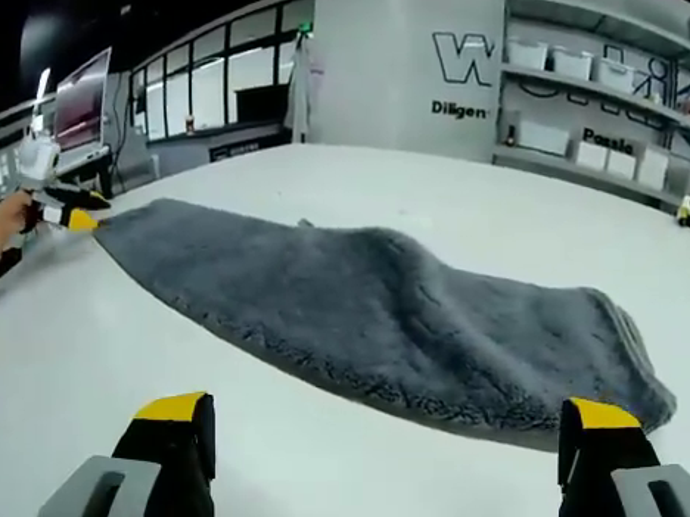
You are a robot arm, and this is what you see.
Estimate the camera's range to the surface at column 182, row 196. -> About 58 cm.
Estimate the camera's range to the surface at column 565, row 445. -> About 7 cm.
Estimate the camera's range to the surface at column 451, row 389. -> About 16 cm.
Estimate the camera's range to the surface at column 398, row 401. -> About 16 cm.
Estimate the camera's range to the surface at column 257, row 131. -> About 244 cm.
